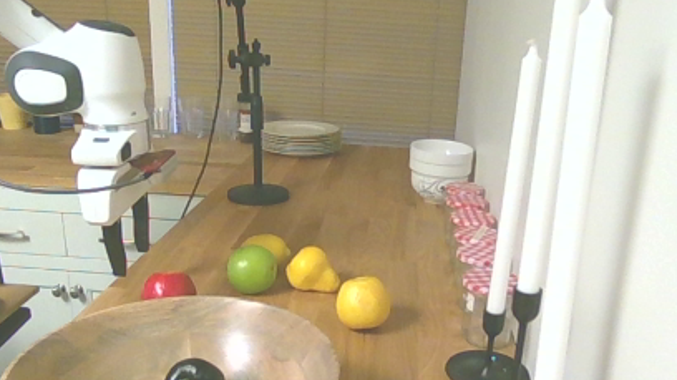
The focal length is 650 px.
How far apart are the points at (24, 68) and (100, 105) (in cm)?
10.0
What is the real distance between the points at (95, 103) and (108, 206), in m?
0.139
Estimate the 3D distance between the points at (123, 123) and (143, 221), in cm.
18.7
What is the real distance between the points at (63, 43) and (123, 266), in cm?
31.3
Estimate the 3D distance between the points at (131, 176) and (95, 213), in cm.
9.8
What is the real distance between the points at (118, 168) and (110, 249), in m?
0.130
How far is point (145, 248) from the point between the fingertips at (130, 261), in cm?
4.1
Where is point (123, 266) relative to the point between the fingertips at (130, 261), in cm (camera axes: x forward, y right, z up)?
-5.2, 0.9, -0.4
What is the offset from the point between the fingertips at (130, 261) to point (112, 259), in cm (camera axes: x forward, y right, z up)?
-5.7, -0.6, 0.6
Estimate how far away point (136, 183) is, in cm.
94.9
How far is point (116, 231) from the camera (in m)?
0.903
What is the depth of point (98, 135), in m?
0.871
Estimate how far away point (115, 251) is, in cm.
92.1
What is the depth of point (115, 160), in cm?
84.0
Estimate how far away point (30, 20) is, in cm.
93.2
